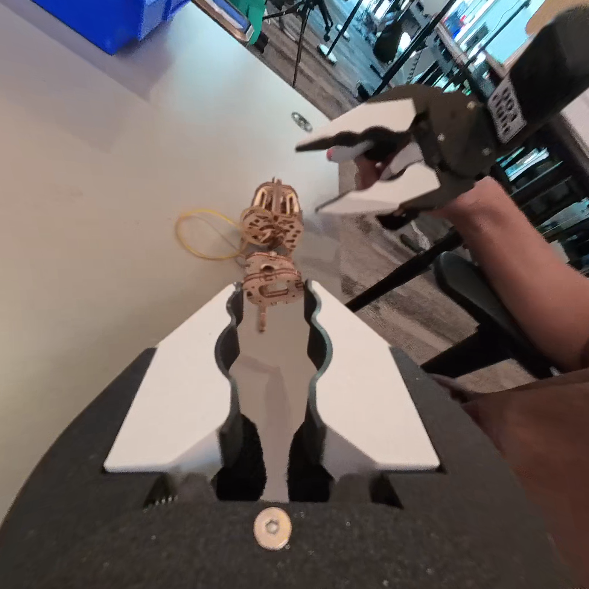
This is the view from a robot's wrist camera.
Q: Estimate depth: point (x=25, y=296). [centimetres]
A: I'd say 13.3 centimetres.
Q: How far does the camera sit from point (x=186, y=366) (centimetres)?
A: Somewhere near 8.4 centimetres.
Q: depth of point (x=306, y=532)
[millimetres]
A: 46 millimetres from the camera.
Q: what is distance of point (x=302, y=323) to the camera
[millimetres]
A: It's 234 millimetres away.
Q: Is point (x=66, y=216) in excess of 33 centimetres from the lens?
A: no
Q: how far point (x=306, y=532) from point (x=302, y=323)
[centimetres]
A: My estimate is 18.9 centimetres.
